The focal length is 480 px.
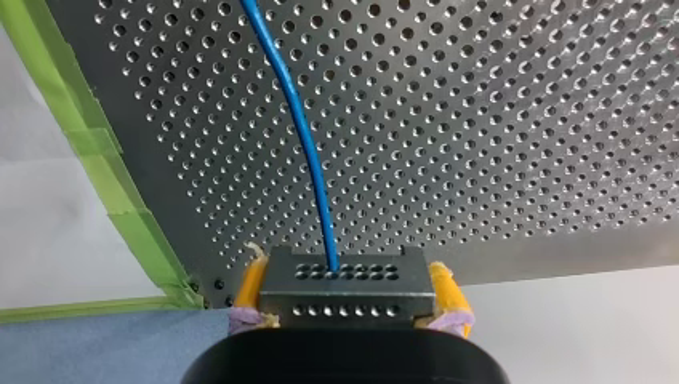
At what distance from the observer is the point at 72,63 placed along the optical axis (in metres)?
0.364

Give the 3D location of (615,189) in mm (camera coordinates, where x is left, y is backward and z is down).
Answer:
(-237, -419, -14)

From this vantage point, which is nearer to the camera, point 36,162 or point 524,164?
point 524,164

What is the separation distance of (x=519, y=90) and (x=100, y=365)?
62.9 centimetres

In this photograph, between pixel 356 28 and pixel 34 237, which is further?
pixel 34 237

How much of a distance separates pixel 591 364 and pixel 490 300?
20.7 centimetres

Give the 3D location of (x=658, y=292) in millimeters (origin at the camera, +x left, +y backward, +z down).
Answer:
(-364, -555, 99)

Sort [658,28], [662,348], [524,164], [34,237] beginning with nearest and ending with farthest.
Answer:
[658,28], [524,164], [34,237], [662,348]

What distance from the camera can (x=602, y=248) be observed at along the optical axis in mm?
466

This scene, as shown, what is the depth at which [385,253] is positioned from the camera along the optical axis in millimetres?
484

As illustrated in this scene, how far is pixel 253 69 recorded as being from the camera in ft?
1.181

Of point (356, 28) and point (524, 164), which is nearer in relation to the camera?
point (356, 28)

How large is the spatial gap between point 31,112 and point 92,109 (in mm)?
54

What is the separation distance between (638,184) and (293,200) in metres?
0.300

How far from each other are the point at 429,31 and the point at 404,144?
0.096 metres

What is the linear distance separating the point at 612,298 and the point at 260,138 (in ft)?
1.474

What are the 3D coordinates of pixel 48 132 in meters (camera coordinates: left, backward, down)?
(0.246, -0.408, -0.062)

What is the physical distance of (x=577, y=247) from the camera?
0.467 m

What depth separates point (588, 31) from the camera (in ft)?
1.092

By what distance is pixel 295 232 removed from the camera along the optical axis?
47.0cm

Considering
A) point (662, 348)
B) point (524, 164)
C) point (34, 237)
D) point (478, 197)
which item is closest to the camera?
point (524, 164)

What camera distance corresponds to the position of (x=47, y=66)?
0.366 m

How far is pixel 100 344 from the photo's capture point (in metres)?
0.646
